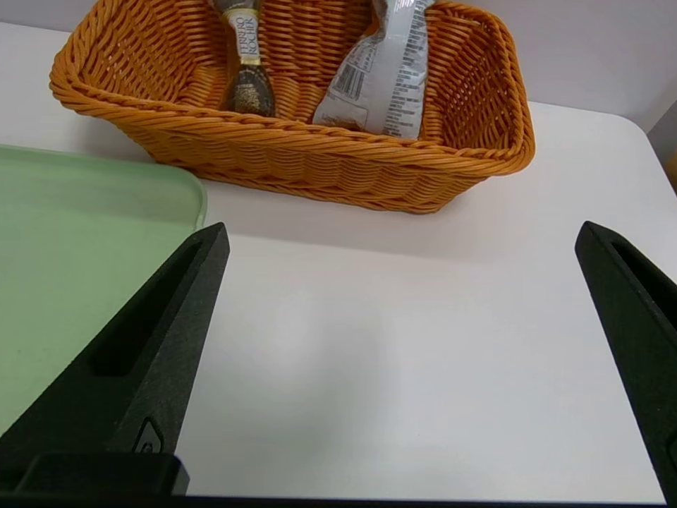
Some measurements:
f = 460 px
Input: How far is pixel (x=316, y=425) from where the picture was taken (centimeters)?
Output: 25.4 centimeters
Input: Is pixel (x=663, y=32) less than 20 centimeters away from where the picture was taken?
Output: No
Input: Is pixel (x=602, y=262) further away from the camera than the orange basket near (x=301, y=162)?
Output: No
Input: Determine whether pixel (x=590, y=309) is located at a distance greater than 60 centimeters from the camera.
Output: No
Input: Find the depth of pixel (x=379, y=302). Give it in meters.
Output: 0.308 meters
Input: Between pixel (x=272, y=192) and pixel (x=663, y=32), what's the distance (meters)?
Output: 0.387 meters
